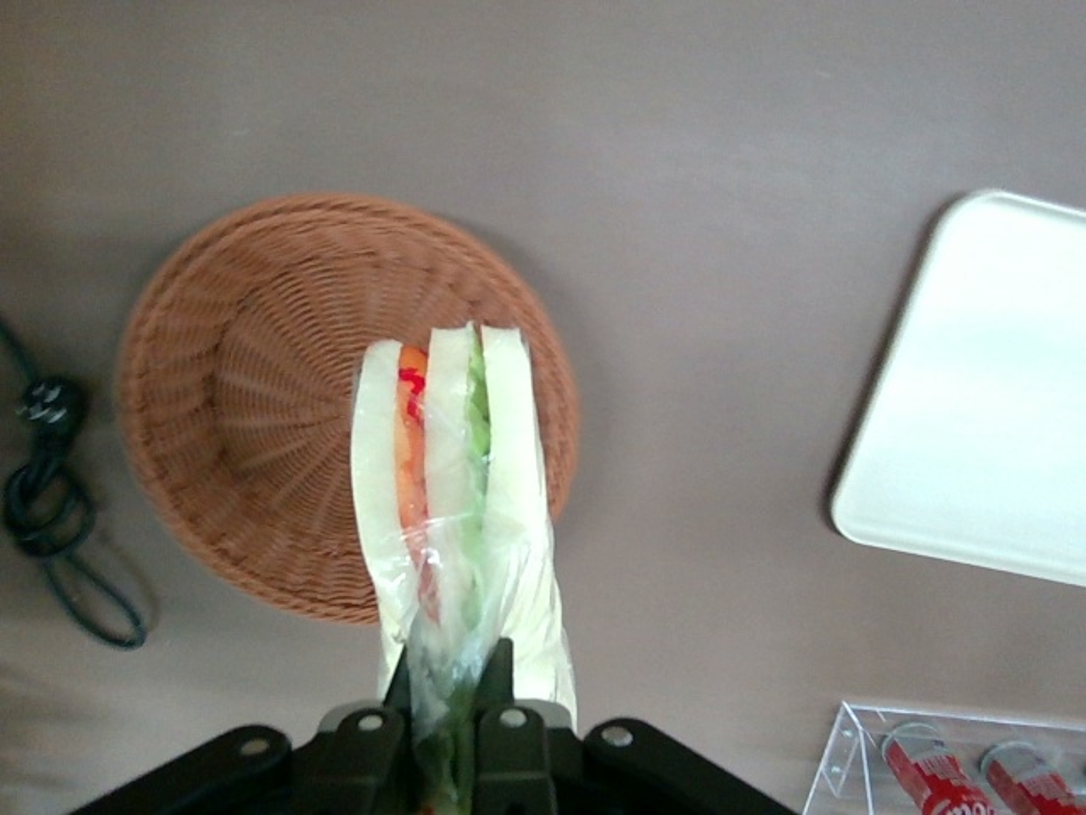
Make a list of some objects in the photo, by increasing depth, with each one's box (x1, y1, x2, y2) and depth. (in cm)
- brown wicker basket: [119, 195, 579, 623], 45.1 cm
- black power cord: [0, 321, 146, 650], 48.7 cm
- white tray: [831, 192, 1086, 584], 49.6 cm
- red soda can: [881, 722, 994, 815], 56.3 cm
- clear acrylic box: [803, 703, 1086, 815], 59.1 cm

